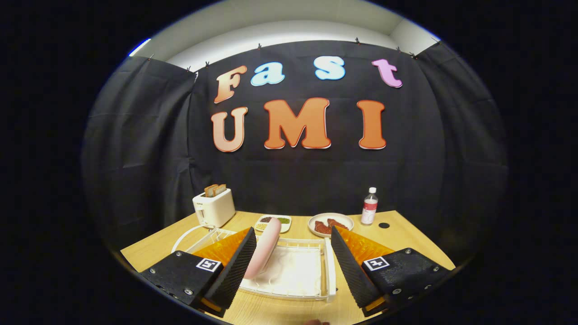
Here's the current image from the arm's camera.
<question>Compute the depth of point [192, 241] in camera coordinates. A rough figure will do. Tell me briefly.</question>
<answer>That's 16 inches.</answer>
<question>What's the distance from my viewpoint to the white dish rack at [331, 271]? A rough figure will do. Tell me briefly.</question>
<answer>The camera is 8 inches from the white dish rack at [331, 271].</answer>
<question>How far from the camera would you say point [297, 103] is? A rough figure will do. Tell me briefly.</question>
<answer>Looks like 28 inches.</answer>
